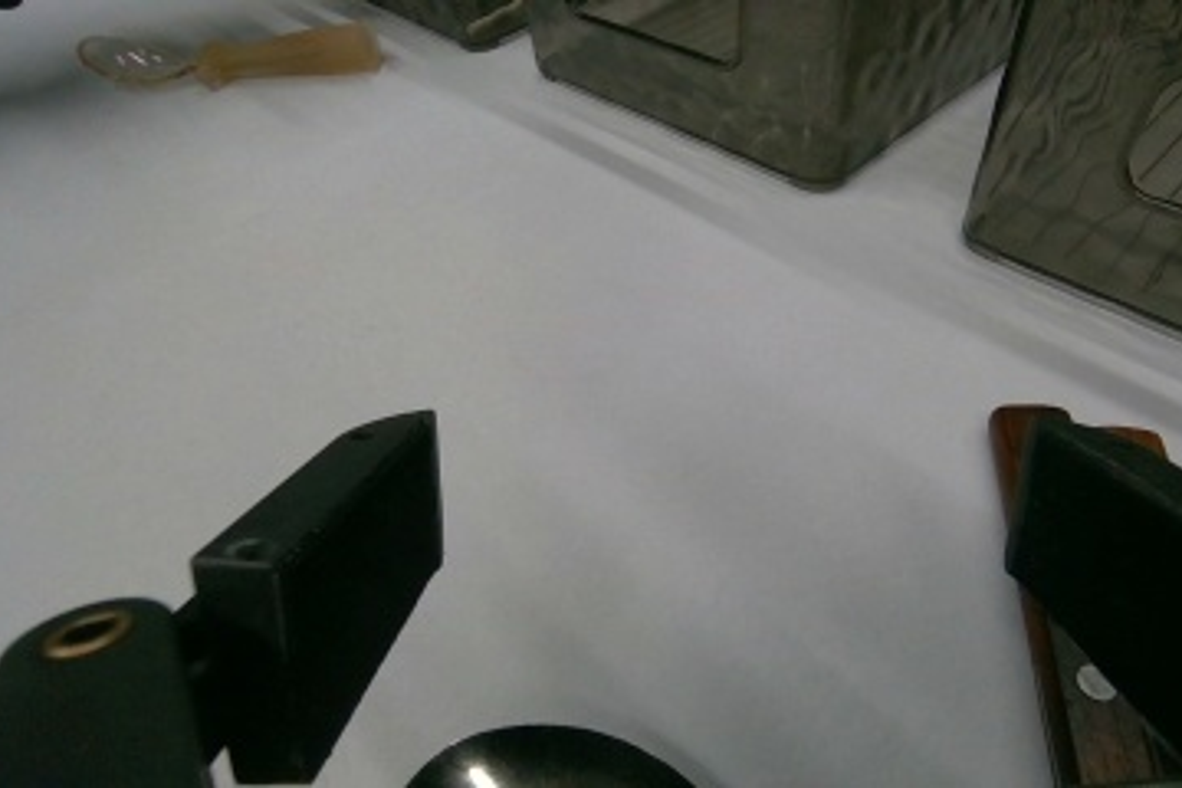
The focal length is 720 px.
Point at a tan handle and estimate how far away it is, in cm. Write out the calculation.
Location: (326, 50)
Opposite edges: (197, 65), (376, 45)
Span in the image = √((376 - 197)² + (65 - 45)²) = 180 px
Real span ≈ 8.1 cm
Depth = focal length · real span / span in the image = 720 · 8.1 / 180 = 32.4 cm
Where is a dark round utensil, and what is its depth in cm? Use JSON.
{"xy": [530, 756], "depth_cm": 11.4}
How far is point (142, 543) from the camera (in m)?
0.157
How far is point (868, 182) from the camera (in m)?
0.225
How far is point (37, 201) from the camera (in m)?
0.264
